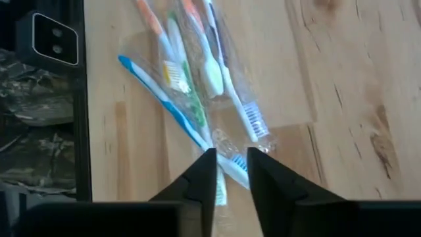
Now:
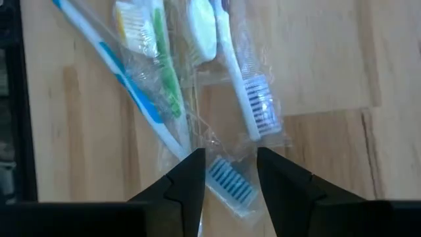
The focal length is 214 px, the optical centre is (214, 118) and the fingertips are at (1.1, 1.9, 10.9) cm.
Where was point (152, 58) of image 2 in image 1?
[186, 93]
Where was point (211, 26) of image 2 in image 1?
[219, 74]
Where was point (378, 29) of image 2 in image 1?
[312, 76]
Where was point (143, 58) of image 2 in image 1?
[180, 93]
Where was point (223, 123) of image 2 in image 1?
[232, 131]
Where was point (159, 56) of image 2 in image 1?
[190, 92]
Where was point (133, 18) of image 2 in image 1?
[174, 70]
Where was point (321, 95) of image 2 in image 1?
[283, 115]
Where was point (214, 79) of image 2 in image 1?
[223, 105]
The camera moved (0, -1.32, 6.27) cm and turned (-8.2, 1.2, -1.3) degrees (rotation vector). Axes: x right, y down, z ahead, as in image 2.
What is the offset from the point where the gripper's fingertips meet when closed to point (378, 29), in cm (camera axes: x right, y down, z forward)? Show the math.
In image 1: (312, 76)
Lens distortion: small
Corrected for the turn = (312, 76) rotated by (8.2, -1.2, 1.3) degrees = (312, 46)
Disparity in x = 312 − 378 = -66 px
Pixels from centre = 312 − 214 = 98 px
Depth = (focal length × move right − pixels from centre × move ahead) / disparity = (214 × 0 − 98 × 6.27) / (-66) = (0 − 614.46) / (-66) = -614.46 / (-66) = 9.3 cm
Right of the camera = (x − centre x) × depth / focal length = (378 − 214) × 9.3 / 214 = 7.1 cm
Down from the camera = (y − centre y) × depth / focal length = (29 − 118) × 9.3 / 214 = -3.9 cm
From the fingertips = (right, down, depth) − fingertips = (7.1, -3.9, 9.3) − (1.1, 1.9, 10.9) = (6.0, -5.8, -1.6) cm
Between the fingers? no
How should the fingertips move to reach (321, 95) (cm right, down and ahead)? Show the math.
In image 1: (283, 115)
Lens distortion: small
Corrected for the turn = (283, 115) rotated by (8.2, -1.2, 1.3) degrees = (279, 86)
Disparity in x = 279 − 321 = -42 px
Pixels from centre = 279 − 214 = 65 px
Depth = (focal length × move right − pixels from centre × move ahead) / disparity = (214 × 0 − 65 × 6.27) / (-42) = (0 − 407.55) / (-42) = -407.55 / (-42) = 9.7 cm
Right of the camera = (x − centre x) × depth / focal length = (321 − 214) × 9.7 / 214 = 4.8 cm
Down from the camera = (y − centre y) × depth / focal length = (95 − 118) × 9.7 / 214 = -1.0 cm
From the fingertips = (right, down, depth) − fingertips = (4.8, -1.0, 9.7) − (1.1, 1.9, 10.9) = (3.7, -2.9, -1.2) cm
Between the fingers? no
